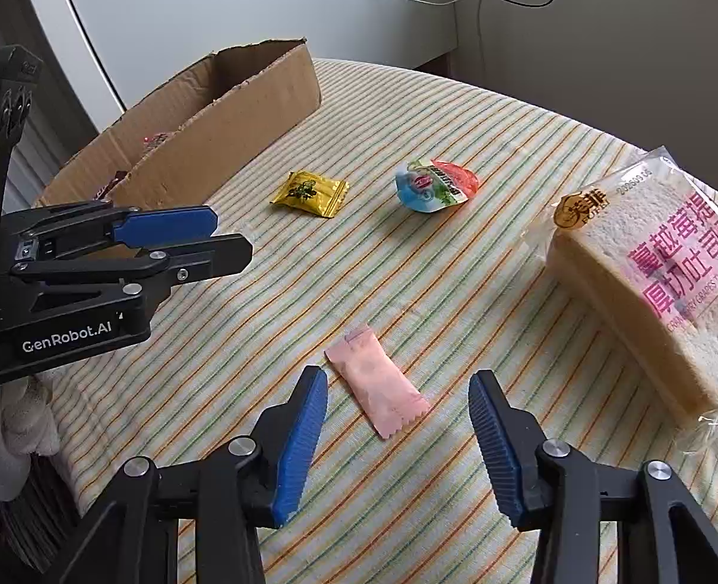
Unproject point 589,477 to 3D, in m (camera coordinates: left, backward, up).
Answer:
(-0.048, -0.059, -0.041)

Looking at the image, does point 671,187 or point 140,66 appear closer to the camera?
point 671,187

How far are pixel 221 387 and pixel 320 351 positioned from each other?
0.166 feet

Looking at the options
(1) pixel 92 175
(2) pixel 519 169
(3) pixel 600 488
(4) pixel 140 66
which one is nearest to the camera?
(3) pixel 600 488

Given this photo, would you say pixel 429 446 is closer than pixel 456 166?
Yes

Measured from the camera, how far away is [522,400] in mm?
126

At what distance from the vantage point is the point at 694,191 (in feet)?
0.327

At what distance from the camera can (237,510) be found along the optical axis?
0.059m

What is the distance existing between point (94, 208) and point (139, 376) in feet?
0.304

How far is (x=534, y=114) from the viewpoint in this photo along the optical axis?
0.223 metres

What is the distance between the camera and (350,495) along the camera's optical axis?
0.392 feet

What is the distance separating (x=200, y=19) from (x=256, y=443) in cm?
46.1

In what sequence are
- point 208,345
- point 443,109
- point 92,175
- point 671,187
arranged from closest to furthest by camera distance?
1. point 671,187
2. point 208,345
3. point 443,109
4. point 92,175

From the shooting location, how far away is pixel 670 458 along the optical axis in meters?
0.092

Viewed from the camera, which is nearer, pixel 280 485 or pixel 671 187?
pixel 280 485

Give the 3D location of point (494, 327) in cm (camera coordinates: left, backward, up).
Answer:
(-5.6, -14.5, -1.5)

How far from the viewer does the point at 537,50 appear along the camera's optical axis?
47.8 cm

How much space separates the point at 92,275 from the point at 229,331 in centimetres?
8.0

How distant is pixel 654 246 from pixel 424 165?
12.5 centimetres

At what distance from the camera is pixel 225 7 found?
32.5 cm

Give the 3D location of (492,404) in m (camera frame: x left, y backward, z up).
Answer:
(-0.036, -0.093, -0.031)

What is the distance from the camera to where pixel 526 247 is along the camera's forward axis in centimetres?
16.3

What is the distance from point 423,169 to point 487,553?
0.586ft
